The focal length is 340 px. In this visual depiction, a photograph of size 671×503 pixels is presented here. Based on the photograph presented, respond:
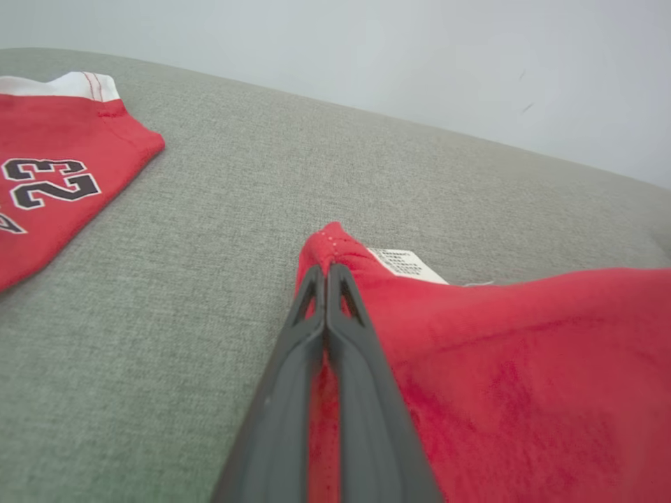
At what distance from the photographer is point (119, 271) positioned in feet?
0.40

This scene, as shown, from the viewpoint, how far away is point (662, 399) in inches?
5.50

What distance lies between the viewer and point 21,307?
10.5 centimetres

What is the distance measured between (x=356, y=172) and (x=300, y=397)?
161 millimetres

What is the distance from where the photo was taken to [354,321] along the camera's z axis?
7.9 centimetres

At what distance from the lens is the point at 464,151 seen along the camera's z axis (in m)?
0.27

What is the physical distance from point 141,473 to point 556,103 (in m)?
0.57

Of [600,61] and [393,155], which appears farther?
[600,61]

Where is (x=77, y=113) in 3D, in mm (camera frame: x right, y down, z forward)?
(-137, -74, 171)

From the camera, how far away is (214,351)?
0.11m

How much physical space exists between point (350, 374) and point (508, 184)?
22.3 cm

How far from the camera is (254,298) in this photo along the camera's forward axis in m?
0.13

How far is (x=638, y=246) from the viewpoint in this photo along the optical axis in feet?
0.72

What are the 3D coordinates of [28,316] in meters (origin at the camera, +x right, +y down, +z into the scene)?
(-0.100, 0.021, 0.105)

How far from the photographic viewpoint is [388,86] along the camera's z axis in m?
0.44

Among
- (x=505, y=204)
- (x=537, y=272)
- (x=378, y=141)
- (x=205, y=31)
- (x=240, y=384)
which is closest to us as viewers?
(x=240, y=384)

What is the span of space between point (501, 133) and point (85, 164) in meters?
0.50

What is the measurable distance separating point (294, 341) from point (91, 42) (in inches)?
20.04

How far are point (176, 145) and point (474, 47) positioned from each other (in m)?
0.39

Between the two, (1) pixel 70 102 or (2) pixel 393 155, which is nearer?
(1) pixel 70 102

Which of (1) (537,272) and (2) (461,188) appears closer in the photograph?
(1) (537,272)

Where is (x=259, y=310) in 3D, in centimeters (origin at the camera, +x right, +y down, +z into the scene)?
(-2.8, 2.2, 12.8)

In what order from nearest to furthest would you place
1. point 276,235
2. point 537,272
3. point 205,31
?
point 276,235, point 537,272, point 205,31
